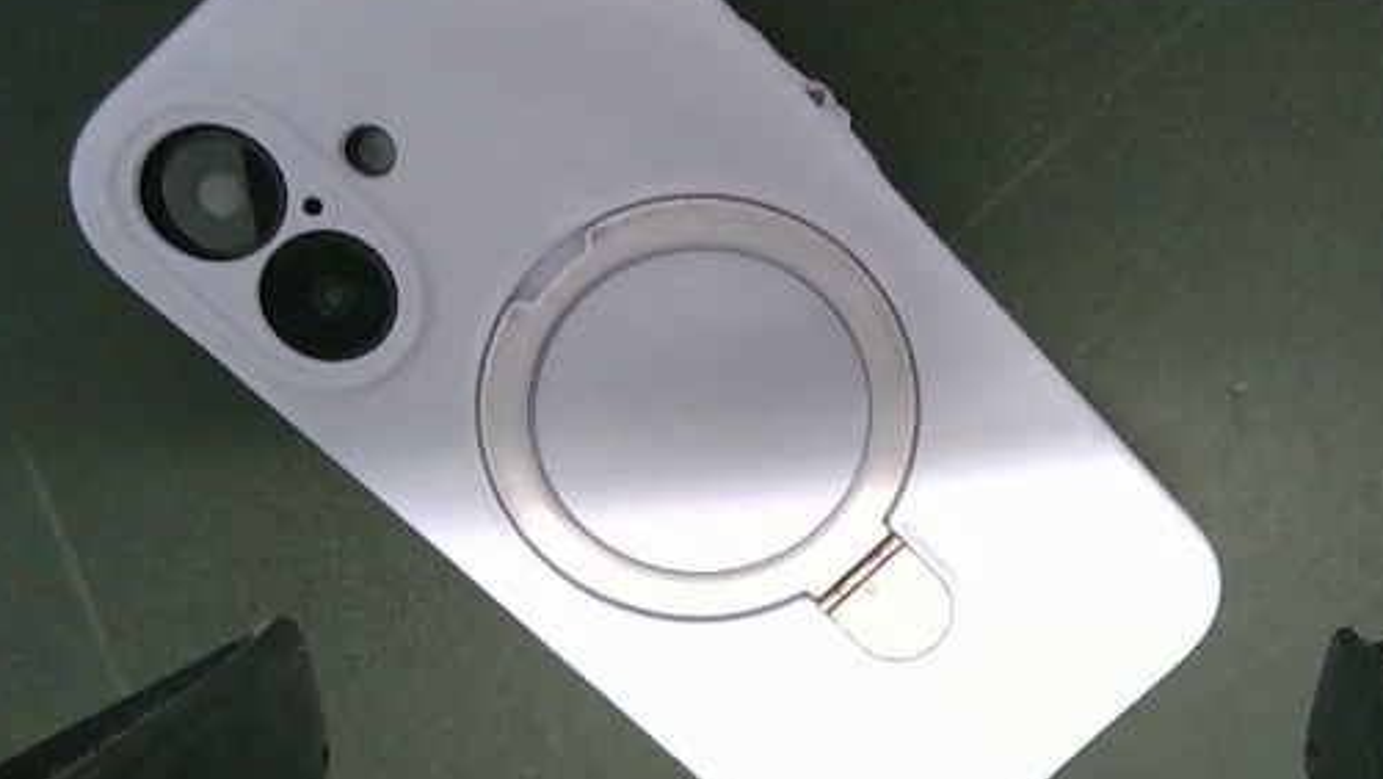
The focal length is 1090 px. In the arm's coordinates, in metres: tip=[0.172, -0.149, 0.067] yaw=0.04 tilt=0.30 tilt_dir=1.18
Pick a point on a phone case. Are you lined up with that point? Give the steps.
Phone case: pixel (691, 396)
Where the gripper would land: (772, 507)
Error right in the picture ≈ -0.010 m
Error up in the picture ≈ 0.015 m
Picture right, in the arm's axes = (cos(yaw), sin(yaw)) = (cos(0.04), sin(0.04)) = (0.999, 0.040)
Picture up, in the arm's axes = (-sin(yaw), cos(yaw)) = (-0.040, 0.999)
Move = error right * picture right + error up * picture up = -0.010 * (0.999, 0.040) + 0.015 * (-0.040, 0.999) = (-0.011, 0.015) m
Goal = tip + move = (0.172, -0.149) + (-0.011, 0.015) = (0.161, -0.134) m
Length of the move = sqrt((-0.011)^2 + 0.015^2) = 0.019 m
Lined up (within 0.02 m)? 0.019 < 0.02, so yes
